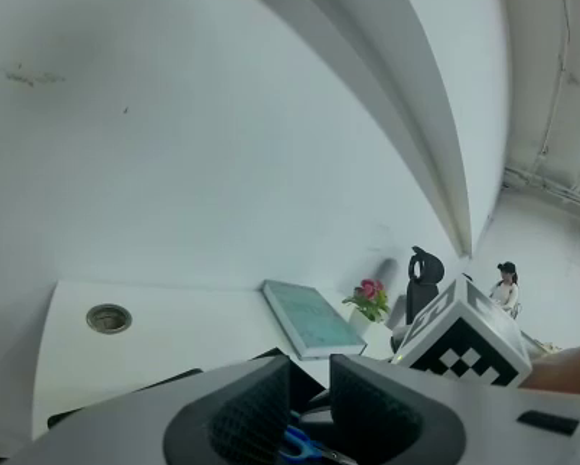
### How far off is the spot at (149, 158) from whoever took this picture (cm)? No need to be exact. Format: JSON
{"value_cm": 31}

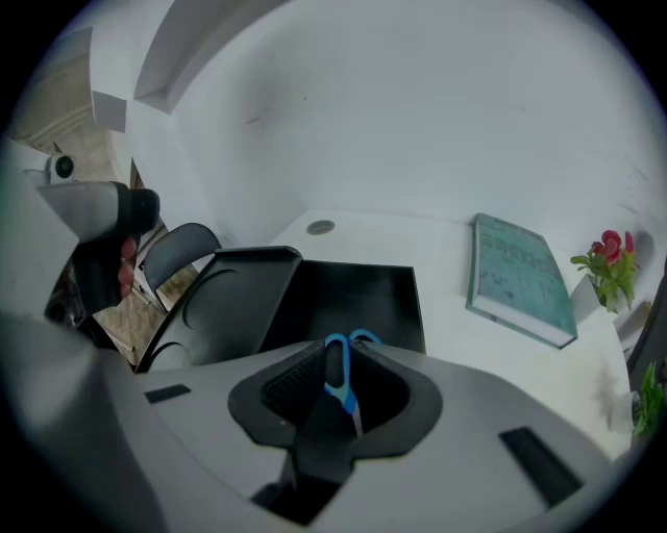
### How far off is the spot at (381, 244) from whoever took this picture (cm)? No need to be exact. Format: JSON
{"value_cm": 29}

